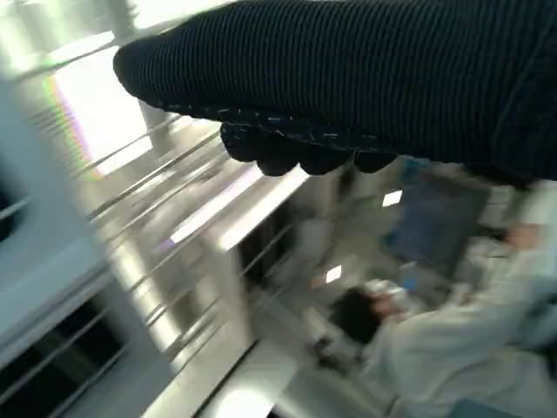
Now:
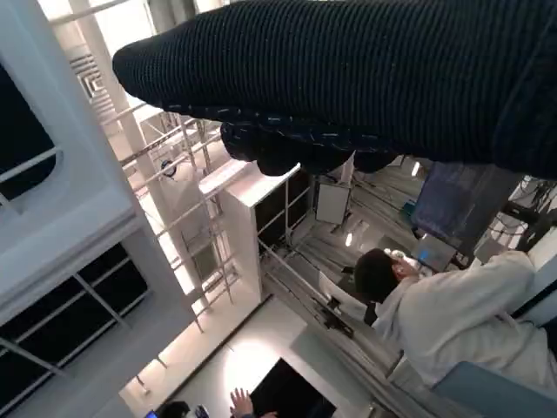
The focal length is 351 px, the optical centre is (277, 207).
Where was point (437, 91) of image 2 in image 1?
on the gripper
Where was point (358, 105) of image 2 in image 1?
on the gripper
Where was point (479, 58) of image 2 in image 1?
on the gripper
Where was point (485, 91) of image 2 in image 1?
on the gripper
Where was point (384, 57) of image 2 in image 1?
on the gripper
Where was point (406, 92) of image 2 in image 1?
on the gripper
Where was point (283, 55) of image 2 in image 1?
on the gripper
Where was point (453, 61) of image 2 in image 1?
on the gripper
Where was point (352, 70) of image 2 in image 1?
on the gripper
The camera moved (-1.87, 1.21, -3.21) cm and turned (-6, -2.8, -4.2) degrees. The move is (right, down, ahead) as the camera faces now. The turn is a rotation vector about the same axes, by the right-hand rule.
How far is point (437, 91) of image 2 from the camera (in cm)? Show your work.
In image 1: it moves with the camera, so can't triangulate
Depth by eye ≈ 5.8 cm
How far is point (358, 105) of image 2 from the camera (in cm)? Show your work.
In image 1: it moves with the camera, so can't triangulate
Depth by eye ≈ 6.6 cm
